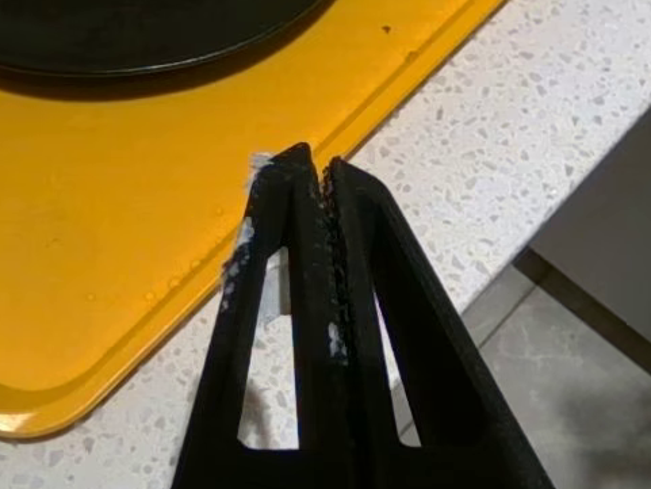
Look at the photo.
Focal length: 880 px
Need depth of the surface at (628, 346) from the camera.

Approximately 119.1 cm

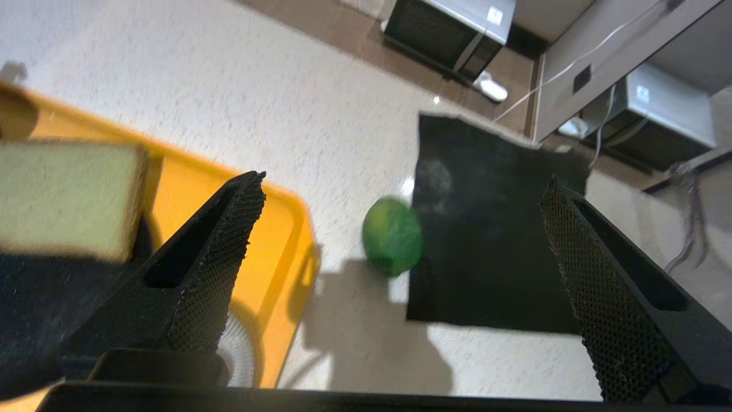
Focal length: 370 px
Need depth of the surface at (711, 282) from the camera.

Approximately 44.0 cm

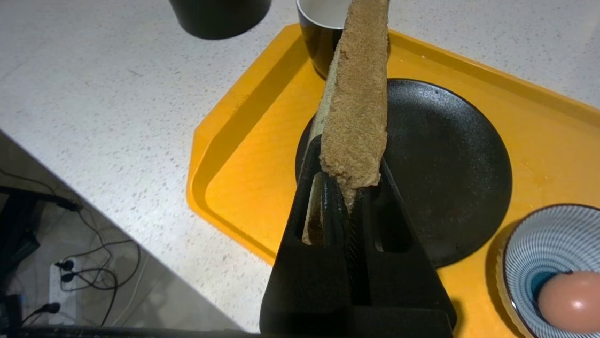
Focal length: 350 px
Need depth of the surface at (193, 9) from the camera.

Approximately 41.7 cm

